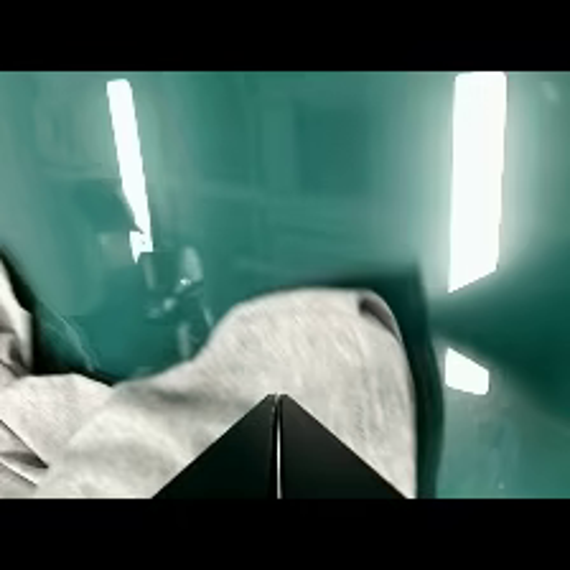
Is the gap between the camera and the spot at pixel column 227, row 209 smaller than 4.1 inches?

no

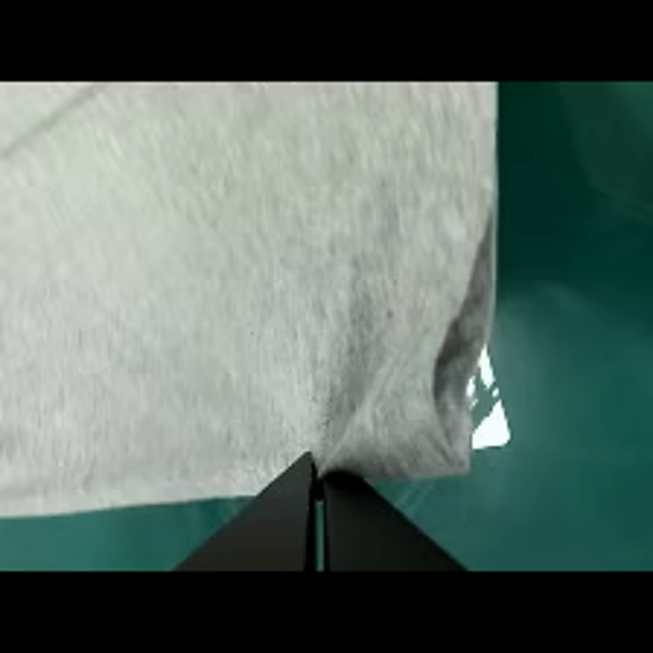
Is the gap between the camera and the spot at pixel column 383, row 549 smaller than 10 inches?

yes

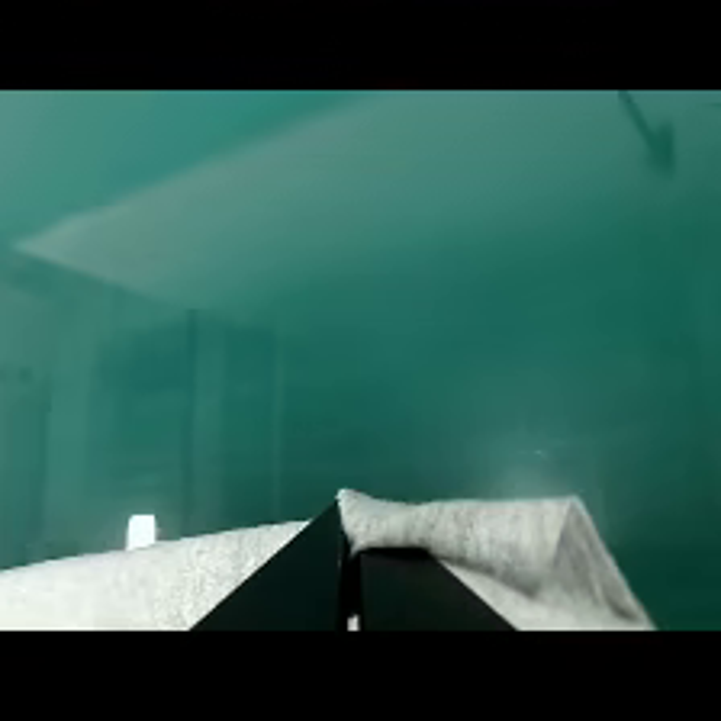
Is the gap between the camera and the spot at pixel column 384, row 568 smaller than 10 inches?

yes

